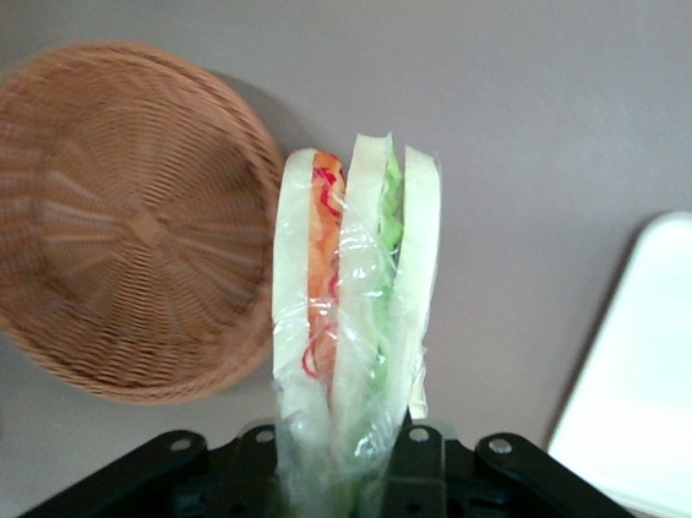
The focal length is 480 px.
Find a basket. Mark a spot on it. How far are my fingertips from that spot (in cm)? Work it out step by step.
Where the fingertips would meet: pixel (360, 396), depth ~ 16.3 cm
Basket: pixel (124, 225), depth ~ 41.7 cm
Ahead = object depth - fingertip depth = 41.7 - 16.3 = 25.4 cm
Right of the fingertips ~ -22.7 cm
Down from the fingertips ~ -6.8 cm
Distance = sqrt(ahead**2 + right**2 + down**2) = sqrt(25.4**2 + (-22.7)**2 + (-6.8)**2) = 34.7 cm
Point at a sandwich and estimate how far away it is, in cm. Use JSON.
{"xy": [357, 299], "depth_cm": 11.9}
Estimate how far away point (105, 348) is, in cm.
42.9
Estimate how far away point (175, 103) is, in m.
0.389
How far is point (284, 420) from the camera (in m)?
0.110
